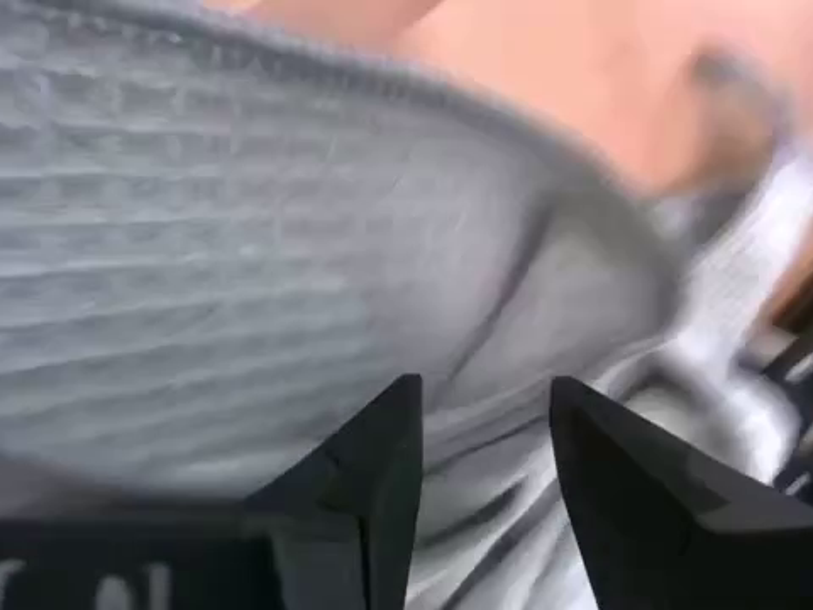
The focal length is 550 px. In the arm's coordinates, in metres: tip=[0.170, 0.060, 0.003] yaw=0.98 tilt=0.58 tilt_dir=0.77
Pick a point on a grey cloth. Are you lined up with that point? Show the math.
Grey cloth: at (210, 255)
Going straight down, the gripper lands at: (433, 339)
Gap right in the picture ≈ -0.044 m
Gap up in the picture ≈ 0.030 m
Picture right, in the arm's axes = (cos(yaw), sin(yaw)) = (cos(0.98), sin(0.98)) = (0.557, 0.830)
Picture up, in the arm's axes = (-sin(yaw), cos(yaw)) = (-0.830, 0.557)
Move = gap right × picture right + gap up × picture up = -0.044 × (0.557, 0.830) + 0.030 × (-0.830, 0.557) = (-0.049, -0.020) m
Goal = tip + move = (0.170, 0.060) + (-0.049, -0.020) = (0.121, 0.040) m
Length of the move = √((-0.049)² + (-0.020)²) = 0.053 m
Lined up (within 0.02 m)? 0.053 ≥ 0.02, so no
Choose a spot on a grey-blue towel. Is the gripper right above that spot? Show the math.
Grey-blue towel: at (481, 322)
Going straight down, the gripper lands at: (433, 339)
Gap right in the picture ≈ 0.014 m
Gap up in the picture ≈ -0.001 m
Picture right, in the arm's axes = (cos(yaw), sin(yaw)) = (cos(0.98), sin(0.98)) = (0.557, 0.830)
Picture up, in the arm's axes = (-sin(yaw), cos(yaw)) = (-0.830, 0.557)
Move = gap right × picture right + gap up × picture up = 0.014 × (0.557, 0.830) + (-0.001) × (-0.830, 0.557) = (0.009, 0.011) m
Goal = tip + move = (0.170, 0.060) + (0.009, 0.011) = (0.179, 0.071) m
Length of the move = √(0.009² + 0.011²) = 0.014 m
Lined up (within 0.02 m)? 0.014 < 0.02, so yes
